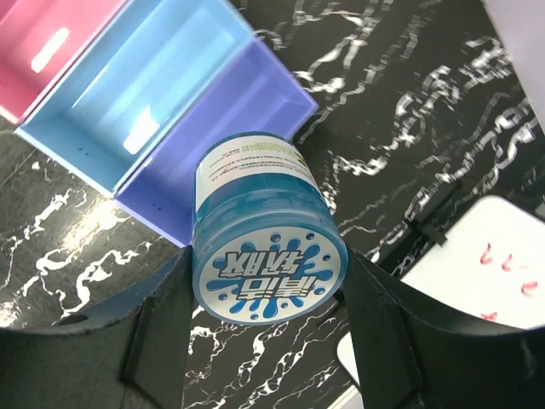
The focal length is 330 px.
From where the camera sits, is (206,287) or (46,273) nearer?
(206,287)

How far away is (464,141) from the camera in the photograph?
1.363 feet

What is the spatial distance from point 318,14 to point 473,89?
21.3cm

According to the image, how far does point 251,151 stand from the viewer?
6.08 inches

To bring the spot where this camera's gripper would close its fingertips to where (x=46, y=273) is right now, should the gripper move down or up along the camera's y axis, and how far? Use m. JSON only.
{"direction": "down", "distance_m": 0.048}

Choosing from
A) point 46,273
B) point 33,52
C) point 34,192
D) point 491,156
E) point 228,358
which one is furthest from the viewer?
point 491,156

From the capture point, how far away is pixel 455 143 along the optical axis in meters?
0.413

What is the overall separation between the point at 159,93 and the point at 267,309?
246 millimetres

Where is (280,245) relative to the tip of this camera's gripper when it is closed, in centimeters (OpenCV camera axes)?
(0.3, -0.6, -2.9)

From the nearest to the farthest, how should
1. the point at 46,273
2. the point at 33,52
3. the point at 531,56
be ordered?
the point at 33,52, the point at 46,273, the point at 531,56

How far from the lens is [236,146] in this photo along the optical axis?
0.529 feet

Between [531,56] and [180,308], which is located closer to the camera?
[180,308]

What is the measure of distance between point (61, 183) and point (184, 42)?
0.175m

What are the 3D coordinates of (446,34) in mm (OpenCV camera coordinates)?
(188, -191, 363)

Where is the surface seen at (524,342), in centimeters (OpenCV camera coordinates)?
(2.4, 1.3, 3.2)

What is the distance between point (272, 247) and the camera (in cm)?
12.1

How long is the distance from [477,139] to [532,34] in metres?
0.120

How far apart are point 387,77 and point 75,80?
0.298 meters

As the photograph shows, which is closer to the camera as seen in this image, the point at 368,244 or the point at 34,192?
the point at 34,192

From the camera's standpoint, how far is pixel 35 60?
273 mm

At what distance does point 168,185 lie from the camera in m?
0.336

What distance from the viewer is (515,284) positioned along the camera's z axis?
0.372 meters

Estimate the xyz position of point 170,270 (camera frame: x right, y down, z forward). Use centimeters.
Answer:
(-3.5, 2.1, 11.1)

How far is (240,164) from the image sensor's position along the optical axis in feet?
0.479

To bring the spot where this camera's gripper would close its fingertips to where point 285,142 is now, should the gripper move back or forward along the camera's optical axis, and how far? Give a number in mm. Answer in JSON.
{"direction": "forward", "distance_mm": 22}

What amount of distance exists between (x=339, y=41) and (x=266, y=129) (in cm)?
11.7

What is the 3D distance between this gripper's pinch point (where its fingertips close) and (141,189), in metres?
0.205
